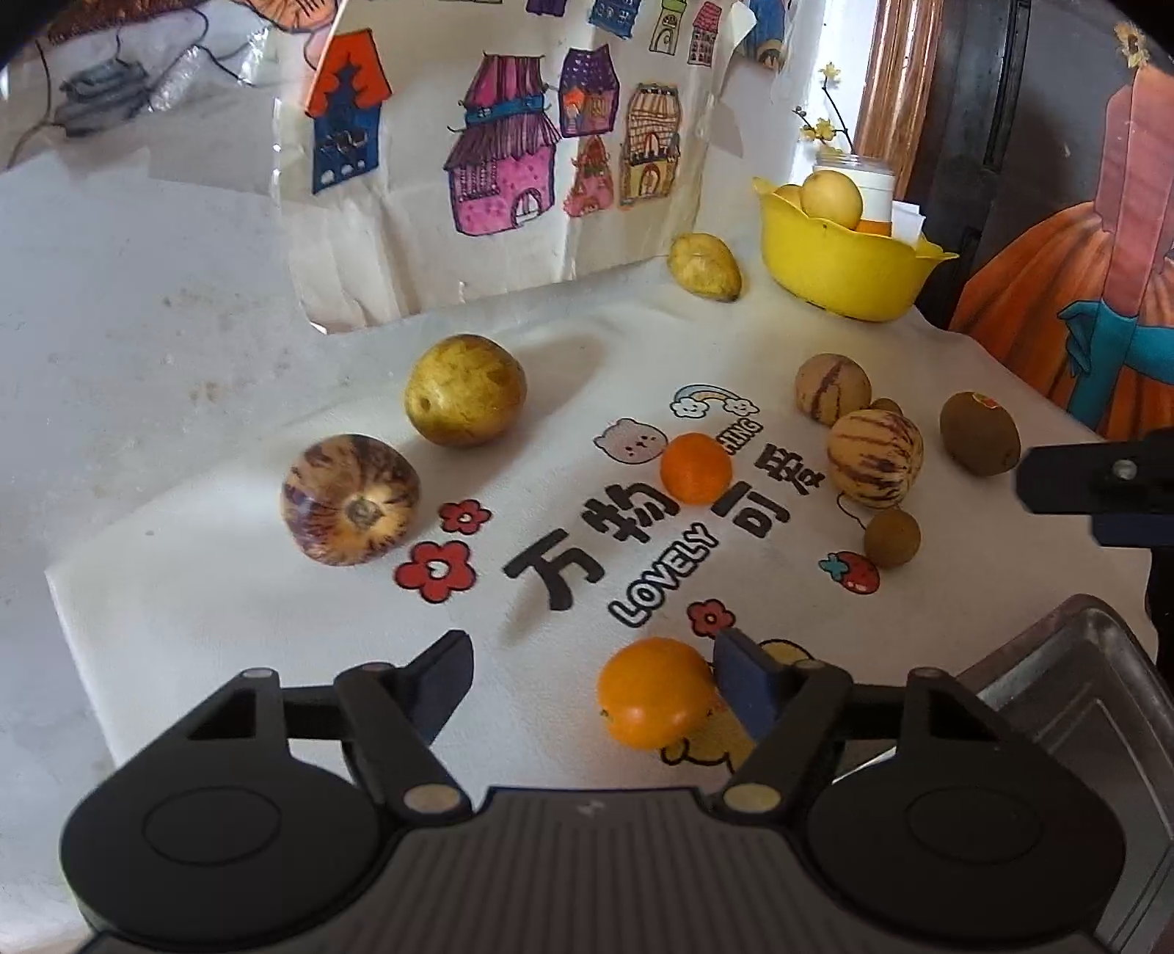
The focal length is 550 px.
Do you know how wide the round yellow-green fruit at 467,385 is (centimeters)? 5.4 centimetres
